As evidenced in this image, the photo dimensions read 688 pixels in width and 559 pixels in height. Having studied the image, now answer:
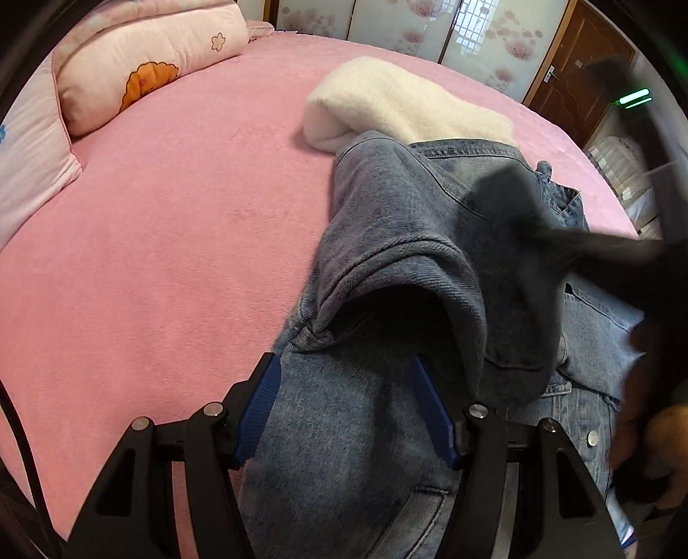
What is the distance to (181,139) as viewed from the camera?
0.241 m

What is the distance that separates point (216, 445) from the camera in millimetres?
61

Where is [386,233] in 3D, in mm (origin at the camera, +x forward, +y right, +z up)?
(122, 21, 28)

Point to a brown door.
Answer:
(576, 86)

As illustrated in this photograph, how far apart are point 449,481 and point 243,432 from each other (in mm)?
120

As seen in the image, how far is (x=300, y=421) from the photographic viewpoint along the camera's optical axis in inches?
4.71

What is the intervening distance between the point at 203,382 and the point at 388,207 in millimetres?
137

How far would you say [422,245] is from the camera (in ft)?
0.362

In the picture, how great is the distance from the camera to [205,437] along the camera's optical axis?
61mm

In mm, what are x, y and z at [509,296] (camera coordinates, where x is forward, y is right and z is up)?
(155, 114, -3)

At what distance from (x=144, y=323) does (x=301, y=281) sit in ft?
0.354

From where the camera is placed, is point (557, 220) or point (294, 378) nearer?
point (294, 378)

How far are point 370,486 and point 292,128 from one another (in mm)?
348

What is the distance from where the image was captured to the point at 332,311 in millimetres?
129

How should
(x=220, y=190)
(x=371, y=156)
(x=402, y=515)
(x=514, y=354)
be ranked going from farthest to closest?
1. (x=220, y=190)
2. (x=371, y=156)
3. (x=514, y=354)
4. (x=402, y=515)

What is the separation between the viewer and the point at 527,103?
48.88 inches

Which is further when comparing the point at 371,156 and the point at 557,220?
the point at 557,220

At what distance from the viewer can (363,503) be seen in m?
0.103

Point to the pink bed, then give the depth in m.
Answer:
(151, 258), 0.158 m

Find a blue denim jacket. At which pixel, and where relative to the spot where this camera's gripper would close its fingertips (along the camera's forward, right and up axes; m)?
[387,258], offset (-0.018, 0.020, 0.049)

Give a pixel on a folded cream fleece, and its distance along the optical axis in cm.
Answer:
(400,108), 23.9 cm
